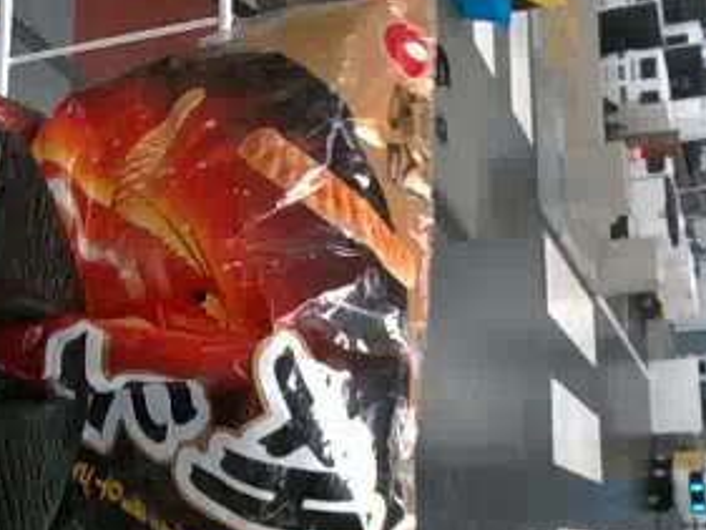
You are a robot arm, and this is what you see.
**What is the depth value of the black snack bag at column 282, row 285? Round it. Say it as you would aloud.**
fifteen centimetres

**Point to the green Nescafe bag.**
can't see any green Nescafe bag

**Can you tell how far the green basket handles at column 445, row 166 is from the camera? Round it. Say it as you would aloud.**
no green basket handles in view

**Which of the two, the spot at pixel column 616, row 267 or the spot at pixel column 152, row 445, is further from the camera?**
the spot at pixel column 616, row 267

